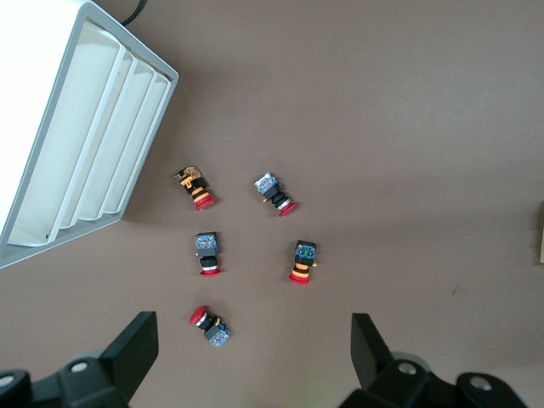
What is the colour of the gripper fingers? The gripper fingers are black.
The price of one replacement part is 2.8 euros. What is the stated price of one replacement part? 2.8 euros
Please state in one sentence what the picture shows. The picture shows a gripper's view of several small multicoloured objects on a flat surface beside a white divided container.
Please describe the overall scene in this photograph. Five small toy-like objects with red ends lie scattered on a plain brownish-grey surface. A white container with internal dividers stands at the upper left. Two dark gripper fingers are visible along the bottom edge.
Which sits further from the lens, the spot at (x=268, y=280) or the spot at (x=395, y=370)? The spot at (x=268, y=280).
So how far away from us is the point located at (x=212, y=327) in this picture? No need to be exact. 62 centimetres.
